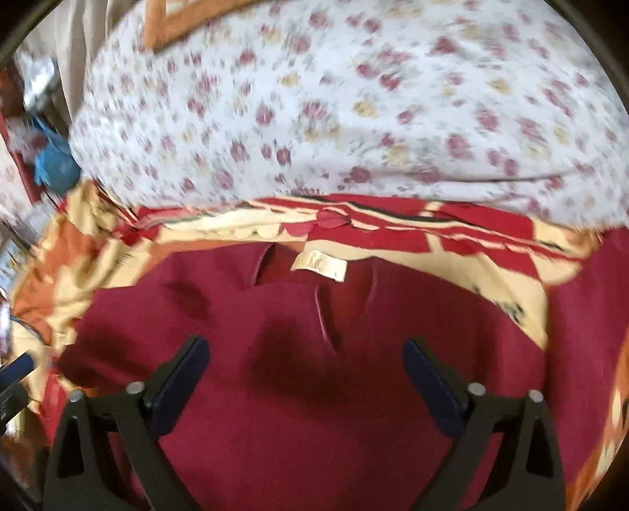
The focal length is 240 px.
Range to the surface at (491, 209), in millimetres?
Estimated at 205 millimetres.

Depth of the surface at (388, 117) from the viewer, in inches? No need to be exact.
That's 8 inches.

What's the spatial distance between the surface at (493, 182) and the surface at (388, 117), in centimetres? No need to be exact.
About 13 centimetres, straight-line.

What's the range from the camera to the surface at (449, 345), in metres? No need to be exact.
The depth is 0.13 metres.

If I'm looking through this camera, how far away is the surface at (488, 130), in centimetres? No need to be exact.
17 centimetres from the camera.

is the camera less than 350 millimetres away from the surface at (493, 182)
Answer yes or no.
Yes

